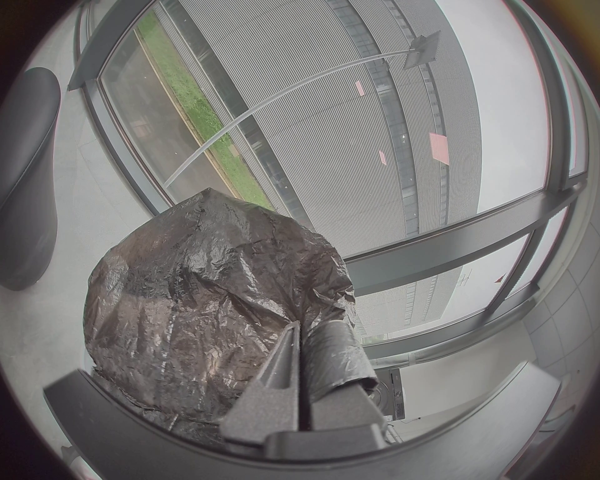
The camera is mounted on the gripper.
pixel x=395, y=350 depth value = 140.9 centimeters.
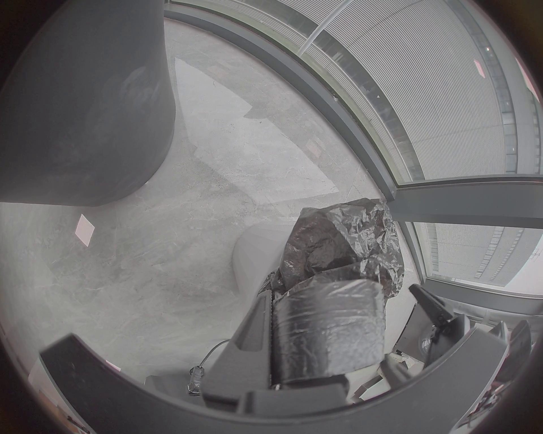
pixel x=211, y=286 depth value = 31.6 centimeters.
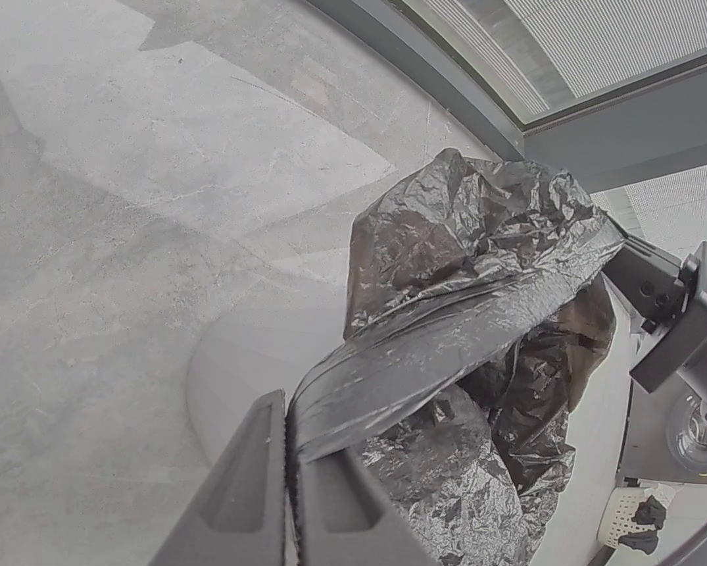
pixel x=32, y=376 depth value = 20.4 centimeters.
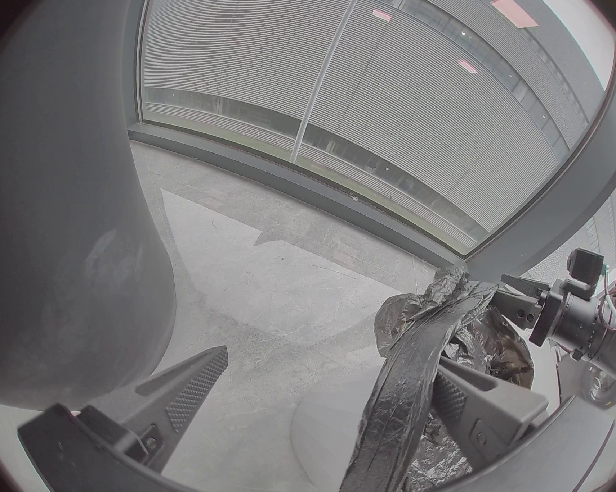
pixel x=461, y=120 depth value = 32.8 centimeters.
